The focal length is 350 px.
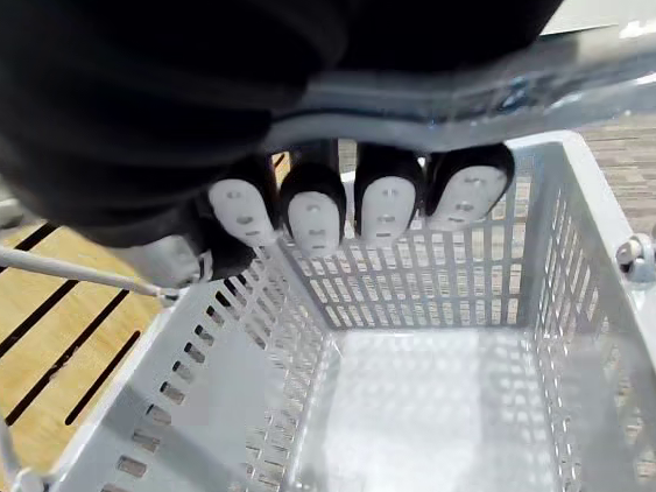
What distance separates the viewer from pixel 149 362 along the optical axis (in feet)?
0.657

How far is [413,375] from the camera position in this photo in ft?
1.150

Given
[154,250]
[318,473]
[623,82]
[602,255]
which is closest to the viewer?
[623,82]

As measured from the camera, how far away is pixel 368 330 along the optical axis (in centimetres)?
40.1

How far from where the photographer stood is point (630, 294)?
0.135 meters

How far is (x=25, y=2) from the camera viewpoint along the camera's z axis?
0.037m

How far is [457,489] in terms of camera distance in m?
0.282

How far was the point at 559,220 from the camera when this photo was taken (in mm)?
229

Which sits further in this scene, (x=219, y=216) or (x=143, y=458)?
(x=143, y=458)

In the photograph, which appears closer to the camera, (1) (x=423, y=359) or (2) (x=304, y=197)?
(2) (x=304, y=197)

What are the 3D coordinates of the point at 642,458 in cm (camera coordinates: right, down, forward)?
(10.9, 7.4, 12.3)

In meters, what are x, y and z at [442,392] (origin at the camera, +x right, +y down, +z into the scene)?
(0.106, 0.137, 0.332)

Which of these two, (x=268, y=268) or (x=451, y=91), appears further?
(x=268, y=268)

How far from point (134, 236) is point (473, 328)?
0.356 m

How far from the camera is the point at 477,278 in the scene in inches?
12.65

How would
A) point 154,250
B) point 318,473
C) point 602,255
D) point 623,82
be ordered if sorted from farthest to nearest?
point 318,473, point 602,255, point 154,250, point 623,82

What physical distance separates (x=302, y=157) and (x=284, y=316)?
27.9 cm

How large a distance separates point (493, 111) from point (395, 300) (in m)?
0.314

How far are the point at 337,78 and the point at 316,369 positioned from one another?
0.362 meters

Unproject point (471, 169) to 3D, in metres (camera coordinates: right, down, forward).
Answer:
(0.031, -0.016, 0.078)

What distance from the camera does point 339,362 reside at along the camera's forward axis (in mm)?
386

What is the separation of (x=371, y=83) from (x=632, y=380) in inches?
5.71

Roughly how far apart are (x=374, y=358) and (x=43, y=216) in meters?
0.353
